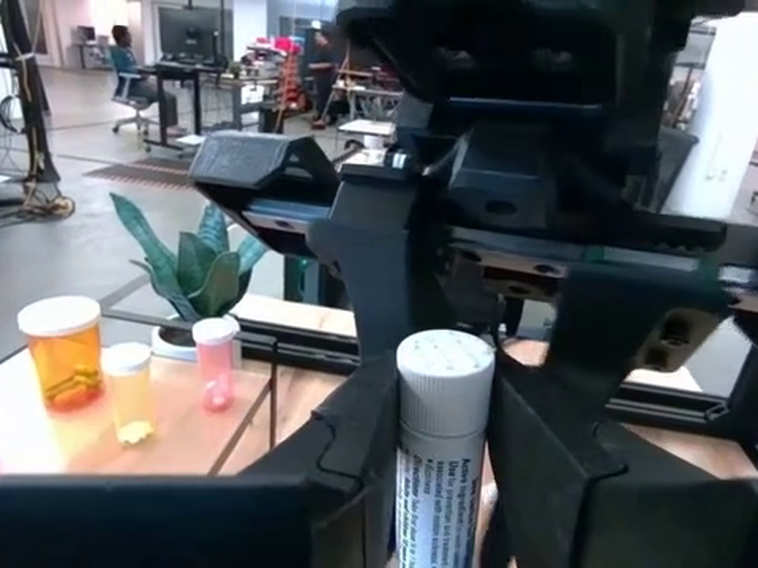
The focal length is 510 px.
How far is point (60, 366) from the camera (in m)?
0.34
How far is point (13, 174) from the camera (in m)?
3.70
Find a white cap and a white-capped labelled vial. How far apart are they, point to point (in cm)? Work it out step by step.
White cap: pixel (442, 357), depth ≈ 9.0 cm
White-capped labelled vial: pixel (127, 355), depth ≈ 31.0 cm
Gap across the image ≈ 17.7 cm
Depth gap = 31.0 − 9.0 = 22.0 cm
Straight-line distance = √(gap across the image² + depth gap²) = √(17.7² + 22.0²) = 28.2 cm
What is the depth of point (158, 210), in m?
3.86
